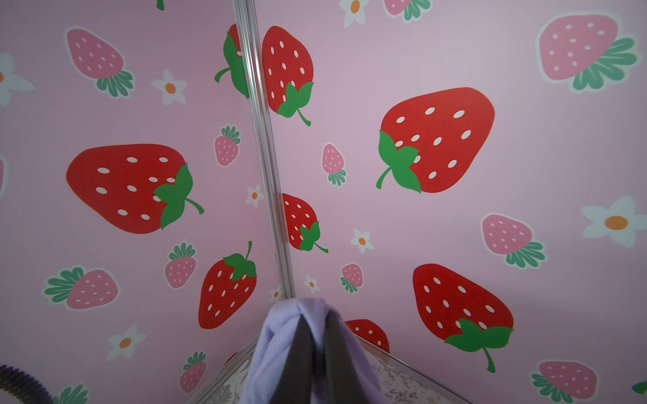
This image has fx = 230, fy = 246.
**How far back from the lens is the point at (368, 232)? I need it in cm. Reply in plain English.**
Somewhere near 54.3cm.

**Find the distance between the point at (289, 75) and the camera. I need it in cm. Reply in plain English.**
Around 54.5cm.

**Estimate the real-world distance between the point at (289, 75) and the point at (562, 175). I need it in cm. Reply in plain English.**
My estimate is 53.1cm.

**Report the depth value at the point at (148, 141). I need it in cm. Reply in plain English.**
Estimated at 44.1cm.

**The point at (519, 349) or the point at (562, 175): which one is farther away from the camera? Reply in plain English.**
The point at (519, 349) lies farther out.

